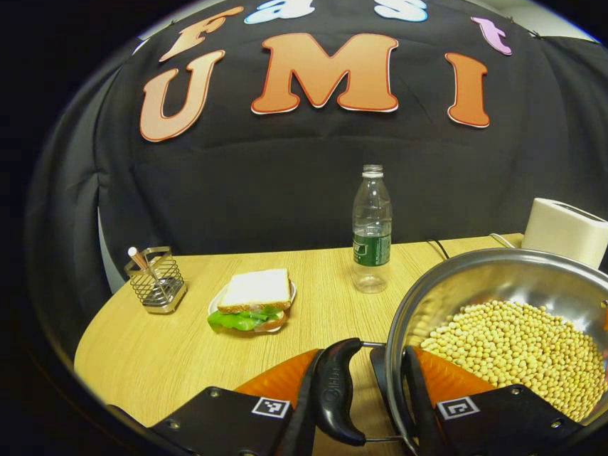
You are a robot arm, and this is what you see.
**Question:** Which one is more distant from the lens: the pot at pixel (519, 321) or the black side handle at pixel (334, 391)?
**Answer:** The pot.

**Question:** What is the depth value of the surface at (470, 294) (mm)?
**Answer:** About 159 millimetres.

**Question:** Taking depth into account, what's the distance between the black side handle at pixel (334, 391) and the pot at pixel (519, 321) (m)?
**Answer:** About 0.193 metres.

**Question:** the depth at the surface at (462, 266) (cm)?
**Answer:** About 15.2 centimetres.

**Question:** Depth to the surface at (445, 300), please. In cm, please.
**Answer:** About 15.3 centimetres.

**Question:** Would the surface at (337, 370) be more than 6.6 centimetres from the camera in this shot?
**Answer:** Yes.

